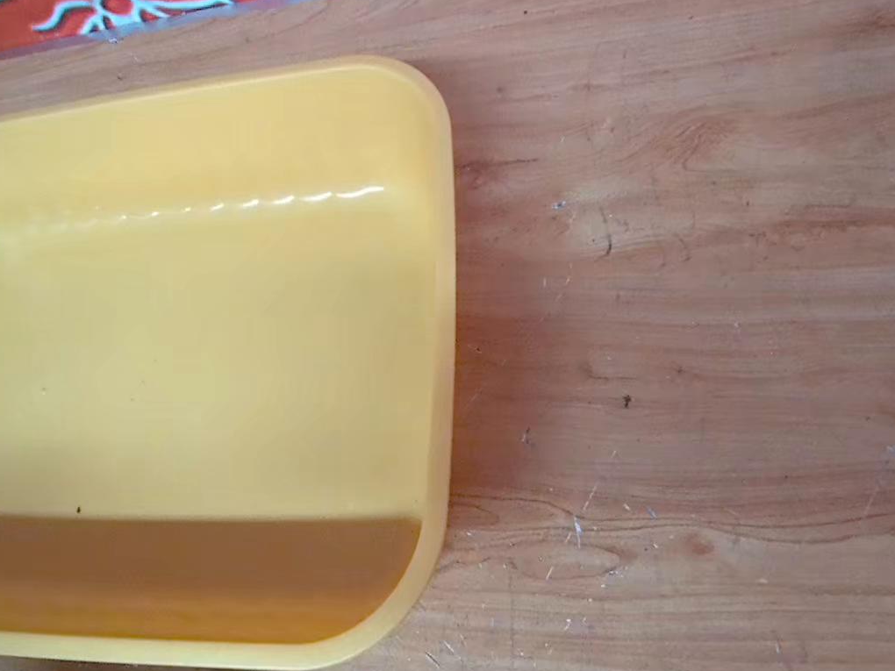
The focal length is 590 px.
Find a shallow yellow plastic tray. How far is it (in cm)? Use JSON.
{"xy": [90, 435], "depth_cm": 32.9}
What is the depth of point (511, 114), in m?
0.333
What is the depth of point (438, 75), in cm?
35.6
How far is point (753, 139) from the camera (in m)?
0.293
